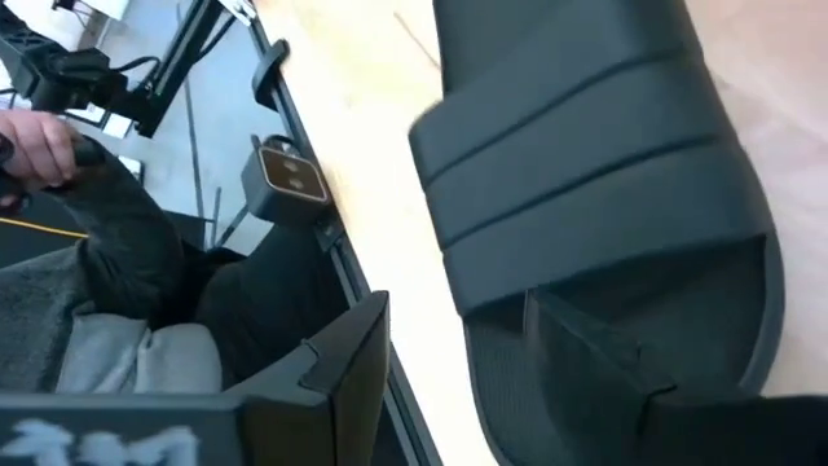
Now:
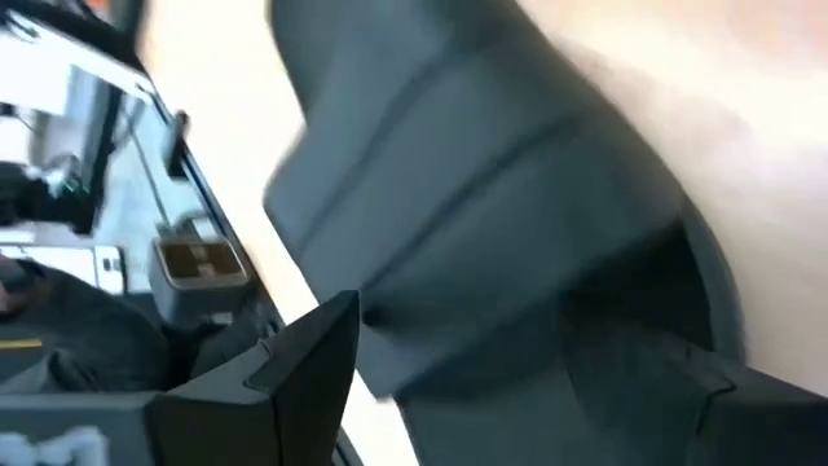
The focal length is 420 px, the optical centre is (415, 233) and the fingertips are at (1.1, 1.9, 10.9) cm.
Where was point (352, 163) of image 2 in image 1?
[508, 126]
